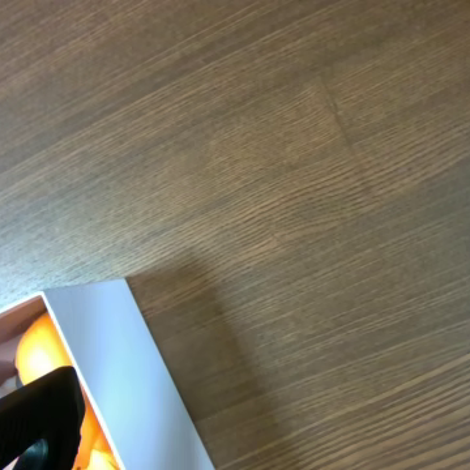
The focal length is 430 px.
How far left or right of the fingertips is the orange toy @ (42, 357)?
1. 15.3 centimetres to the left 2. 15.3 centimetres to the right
1.
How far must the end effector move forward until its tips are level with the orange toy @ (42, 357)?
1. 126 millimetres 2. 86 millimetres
1.
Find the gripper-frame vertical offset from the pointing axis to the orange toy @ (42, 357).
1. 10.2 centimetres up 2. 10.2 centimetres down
2.
